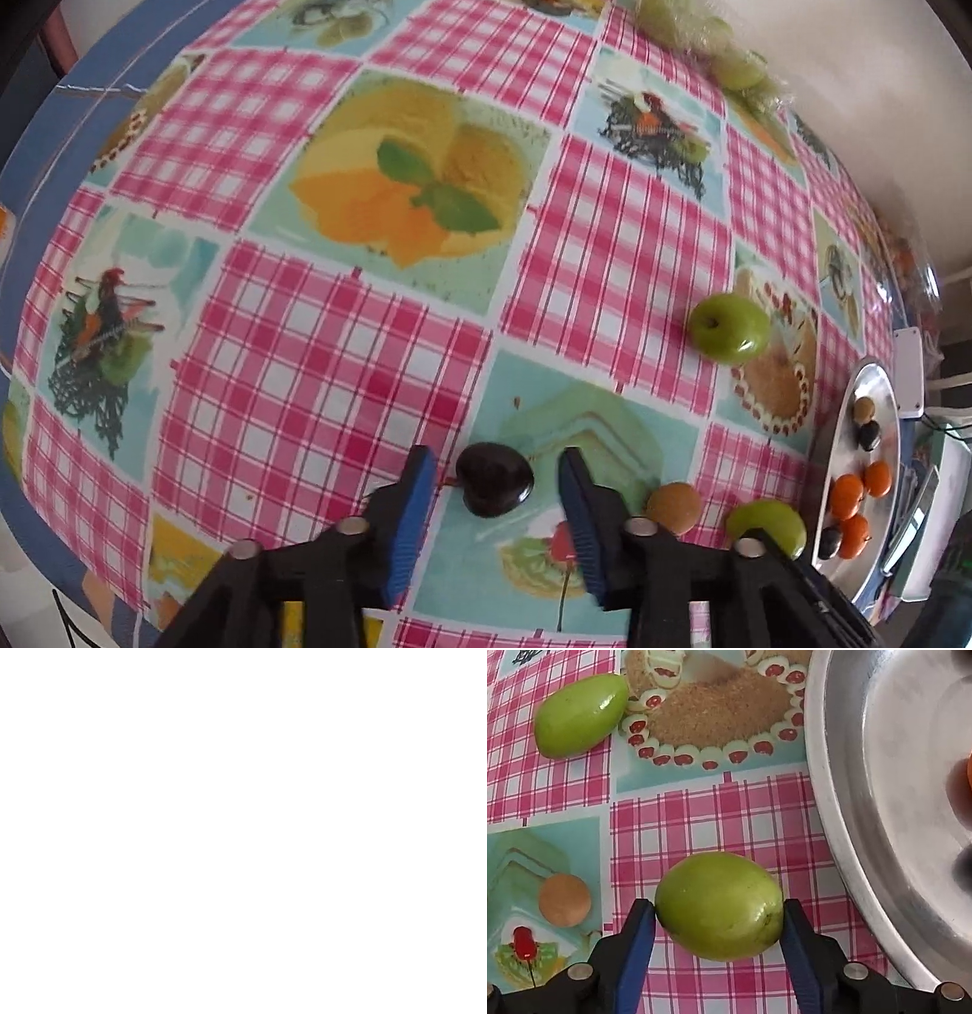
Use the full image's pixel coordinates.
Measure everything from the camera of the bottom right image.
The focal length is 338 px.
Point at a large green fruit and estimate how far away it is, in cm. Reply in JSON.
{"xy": [718, 905], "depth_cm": 10.2}
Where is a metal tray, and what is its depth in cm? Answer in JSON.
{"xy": [880, 773], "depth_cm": 13.3}
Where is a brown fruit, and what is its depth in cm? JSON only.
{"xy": [564, 900], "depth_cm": 14.1}
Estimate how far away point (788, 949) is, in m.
0.100
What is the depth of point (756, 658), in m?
0.162
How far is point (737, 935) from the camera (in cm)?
10.0
